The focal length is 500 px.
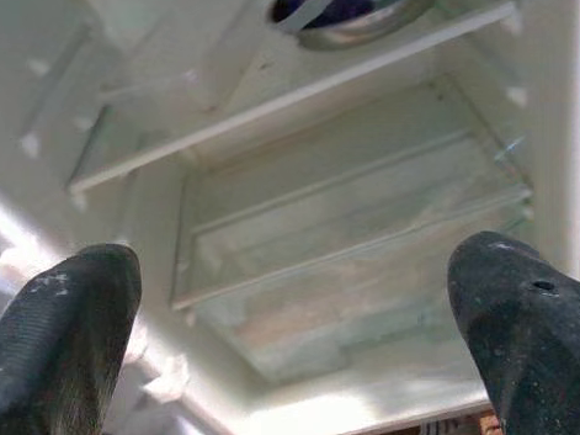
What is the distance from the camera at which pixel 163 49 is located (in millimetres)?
468

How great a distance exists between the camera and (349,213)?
1.881 feet

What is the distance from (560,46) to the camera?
0.331 metres

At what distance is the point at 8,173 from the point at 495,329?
37.9cm

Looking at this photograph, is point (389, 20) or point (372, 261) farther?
point (372, 261)

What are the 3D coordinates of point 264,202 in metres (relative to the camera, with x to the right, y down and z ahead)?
(-0.034, -0.018, 0.645)

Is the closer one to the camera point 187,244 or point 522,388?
point 522,388

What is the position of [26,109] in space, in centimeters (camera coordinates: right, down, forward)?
(-21.9, -9.0, 41.1)

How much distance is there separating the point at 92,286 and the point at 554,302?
66 millimetres

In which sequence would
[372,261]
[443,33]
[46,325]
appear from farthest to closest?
1. [372,261]
2. [443,33]
3. [46,325]

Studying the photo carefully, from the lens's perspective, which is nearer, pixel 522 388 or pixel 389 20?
pixel 522 388

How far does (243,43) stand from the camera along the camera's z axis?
1.471 feet

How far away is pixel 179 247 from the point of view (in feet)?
1.881

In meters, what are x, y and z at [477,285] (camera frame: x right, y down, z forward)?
(0.032, 0.012, 0.089)

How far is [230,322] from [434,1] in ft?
1.295

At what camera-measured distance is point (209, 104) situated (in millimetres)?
421

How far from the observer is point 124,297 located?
0.086m

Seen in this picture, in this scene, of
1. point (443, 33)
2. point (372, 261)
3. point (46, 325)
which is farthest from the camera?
point (372, 261)

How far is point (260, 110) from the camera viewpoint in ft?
1.314

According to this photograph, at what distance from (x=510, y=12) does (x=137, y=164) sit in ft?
1.033

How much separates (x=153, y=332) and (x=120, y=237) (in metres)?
0.096

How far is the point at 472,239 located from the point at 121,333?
0.222 ft

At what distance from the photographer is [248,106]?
41.0 centimetres
